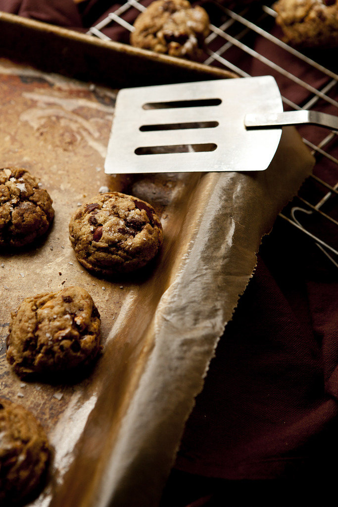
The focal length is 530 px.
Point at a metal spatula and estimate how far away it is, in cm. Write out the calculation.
Pixel: (202, 126)
Endpoints: (111, 136), (336, 118)
Size in the image = √((336 − 111)² + (136 − 118)²) = 226 px
True size ≈ 13.5 cm
Distance = focal length × true size / size in the image = 530 × 13.5 / 226 = 31.7 cm
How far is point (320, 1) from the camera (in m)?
0.369
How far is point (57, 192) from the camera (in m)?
0.334
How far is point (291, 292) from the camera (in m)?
0.333
